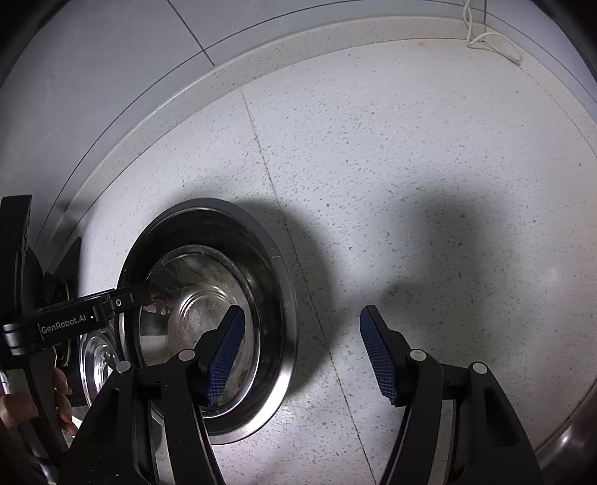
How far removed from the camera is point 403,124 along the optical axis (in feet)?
0.616

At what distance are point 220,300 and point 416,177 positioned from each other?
19.4 centimetres

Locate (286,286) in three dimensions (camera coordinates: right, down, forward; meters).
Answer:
(-0.007, 0.020, 0.133)

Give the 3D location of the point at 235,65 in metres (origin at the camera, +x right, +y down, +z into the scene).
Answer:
(-0.095, -0.281, 0.254)

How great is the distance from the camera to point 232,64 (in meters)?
0.252

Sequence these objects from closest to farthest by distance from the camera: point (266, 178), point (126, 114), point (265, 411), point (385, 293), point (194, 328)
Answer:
point (265, 411) < point (385, 293) < point (194, 328) < point (266, 178) < point (126, 114)

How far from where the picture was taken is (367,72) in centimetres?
22.7

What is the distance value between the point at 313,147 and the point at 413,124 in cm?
10.7

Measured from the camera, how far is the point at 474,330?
122mm

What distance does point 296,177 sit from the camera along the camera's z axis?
0.204m

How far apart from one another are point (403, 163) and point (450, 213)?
59 millimetres

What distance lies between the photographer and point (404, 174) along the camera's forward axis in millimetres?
173

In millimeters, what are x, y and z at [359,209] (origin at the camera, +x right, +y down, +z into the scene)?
(48, -33, 177)

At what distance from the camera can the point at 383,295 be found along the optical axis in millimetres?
153

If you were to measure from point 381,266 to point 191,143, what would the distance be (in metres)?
0.294

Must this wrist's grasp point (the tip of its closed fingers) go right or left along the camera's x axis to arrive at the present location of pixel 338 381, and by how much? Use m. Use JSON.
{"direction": "right", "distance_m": 0.028}

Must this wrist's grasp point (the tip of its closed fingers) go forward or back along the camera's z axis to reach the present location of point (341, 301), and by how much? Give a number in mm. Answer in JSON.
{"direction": "forward", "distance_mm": 31}

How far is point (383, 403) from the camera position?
0.131 metres

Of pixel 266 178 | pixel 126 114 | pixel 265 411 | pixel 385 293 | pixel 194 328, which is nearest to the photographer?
pixel 265 411

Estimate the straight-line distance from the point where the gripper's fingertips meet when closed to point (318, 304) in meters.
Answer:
0.038

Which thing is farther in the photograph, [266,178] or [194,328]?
[266,178]

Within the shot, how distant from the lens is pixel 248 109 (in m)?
0.261

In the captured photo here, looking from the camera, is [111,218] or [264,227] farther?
[111,218]

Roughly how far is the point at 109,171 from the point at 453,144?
537mm

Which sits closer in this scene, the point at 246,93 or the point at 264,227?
the point at 264,227

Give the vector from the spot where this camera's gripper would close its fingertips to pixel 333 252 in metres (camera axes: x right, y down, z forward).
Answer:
(0.025, -0.035, 0.044)

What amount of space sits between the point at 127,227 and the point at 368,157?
1.075ft
